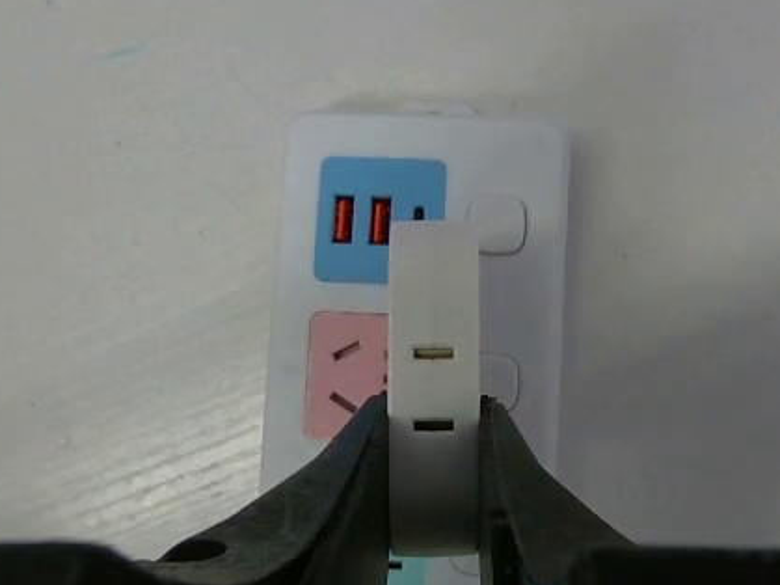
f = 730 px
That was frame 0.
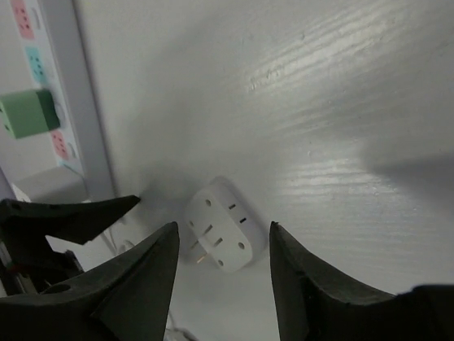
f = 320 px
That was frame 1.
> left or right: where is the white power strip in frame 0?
right
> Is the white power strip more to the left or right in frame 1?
left
